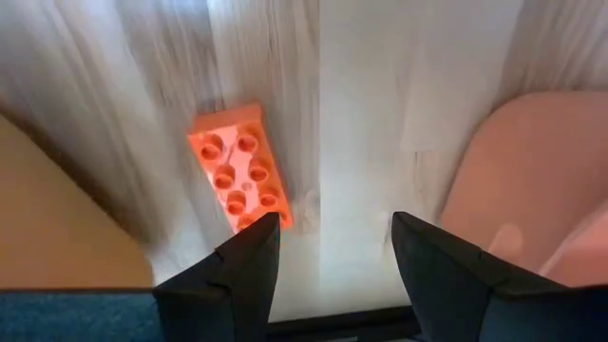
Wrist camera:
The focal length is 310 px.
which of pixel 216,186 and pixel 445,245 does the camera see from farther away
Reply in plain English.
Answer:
Pixel 216,186 is further.
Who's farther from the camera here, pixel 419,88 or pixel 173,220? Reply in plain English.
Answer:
Pixel 173,220 is the more distant one.
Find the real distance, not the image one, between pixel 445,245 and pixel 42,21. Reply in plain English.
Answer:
About 0.158m apart.
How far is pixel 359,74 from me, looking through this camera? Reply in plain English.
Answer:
The camera is 0.143m from pixel 359,74.
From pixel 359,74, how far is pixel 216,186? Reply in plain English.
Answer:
I get 0.086m.
